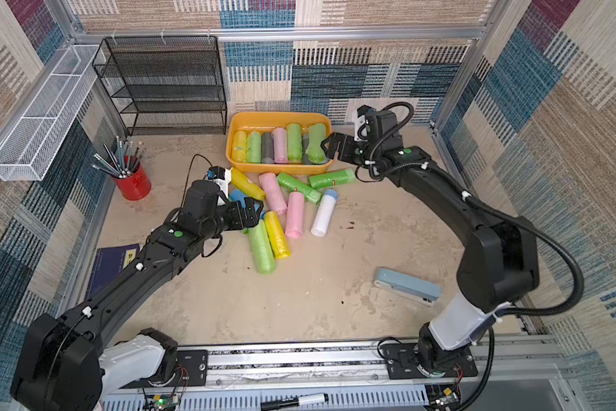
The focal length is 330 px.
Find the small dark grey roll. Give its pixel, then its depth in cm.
(267, 138), 114.4 cm
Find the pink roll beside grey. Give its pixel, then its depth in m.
(280, 133), 1.162 m
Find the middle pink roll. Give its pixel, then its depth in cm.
(295, 200), 99.4 cm
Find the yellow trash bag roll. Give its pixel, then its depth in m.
(239, 143), 1.130 m
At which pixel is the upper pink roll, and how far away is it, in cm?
(276, 202), 99.7 cm
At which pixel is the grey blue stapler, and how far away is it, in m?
(425, 292), 0.796 m
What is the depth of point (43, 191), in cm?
83.1
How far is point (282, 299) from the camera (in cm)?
85.0
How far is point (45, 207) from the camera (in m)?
0.836
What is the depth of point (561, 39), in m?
0.731
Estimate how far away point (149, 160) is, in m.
1.149
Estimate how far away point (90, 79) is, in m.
0.876
